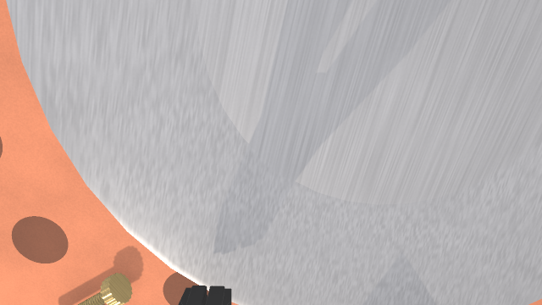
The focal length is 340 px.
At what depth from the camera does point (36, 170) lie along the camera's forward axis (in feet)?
0.47

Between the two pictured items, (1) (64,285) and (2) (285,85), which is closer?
(2) (285,85)

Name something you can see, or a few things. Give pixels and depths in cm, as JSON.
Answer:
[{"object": "plate", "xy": [307, 140], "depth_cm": 13.8}]

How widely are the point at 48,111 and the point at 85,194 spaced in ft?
0.15

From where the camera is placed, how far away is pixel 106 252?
158 mm

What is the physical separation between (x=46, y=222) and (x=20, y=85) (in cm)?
6.1

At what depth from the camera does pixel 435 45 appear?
0.417 feet

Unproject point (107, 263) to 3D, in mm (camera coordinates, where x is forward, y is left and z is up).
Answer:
(160, 77, -53)

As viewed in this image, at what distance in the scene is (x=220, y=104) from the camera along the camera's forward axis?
0.13 meters

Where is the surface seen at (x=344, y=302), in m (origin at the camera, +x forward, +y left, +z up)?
(0.149, -0.032, -0.066)

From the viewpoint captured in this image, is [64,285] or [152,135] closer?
[152,135]

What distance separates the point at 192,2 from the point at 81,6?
3.6 centimetres

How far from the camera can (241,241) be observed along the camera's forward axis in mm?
142

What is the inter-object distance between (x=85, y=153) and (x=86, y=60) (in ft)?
0.11

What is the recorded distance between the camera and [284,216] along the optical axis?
144 mm

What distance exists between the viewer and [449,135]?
0.454 ft

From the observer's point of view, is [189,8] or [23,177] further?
[23,177]

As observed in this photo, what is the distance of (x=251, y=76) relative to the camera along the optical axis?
130 millimetres
